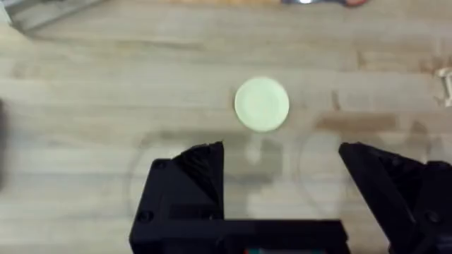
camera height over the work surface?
about 53 cm
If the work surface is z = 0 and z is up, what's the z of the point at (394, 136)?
about 0 cm
